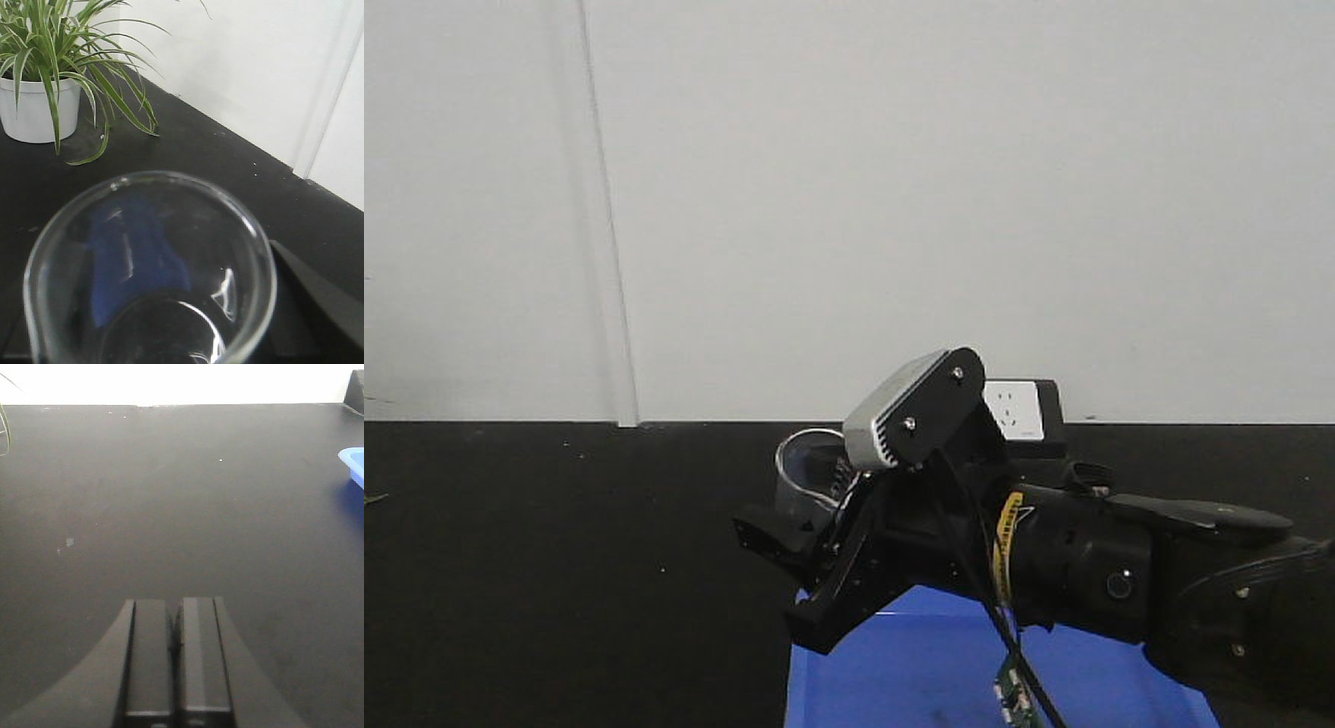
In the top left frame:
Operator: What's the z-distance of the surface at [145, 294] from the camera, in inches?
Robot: 4.7 inches.
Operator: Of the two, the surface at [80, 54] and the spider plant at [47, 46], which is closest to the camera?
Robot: The spider plant at [47, 46].
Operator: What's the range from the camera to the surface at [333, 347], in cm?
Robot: 8.0 centimetres.
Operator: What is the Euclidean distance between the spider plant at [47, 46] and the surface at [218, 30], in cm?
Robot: 40.8 centimetres.
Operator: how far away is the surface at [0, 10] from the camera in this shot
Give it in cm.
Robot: 59.6 centimetres.
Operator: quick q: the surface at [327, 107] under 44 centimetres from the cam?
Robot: No.
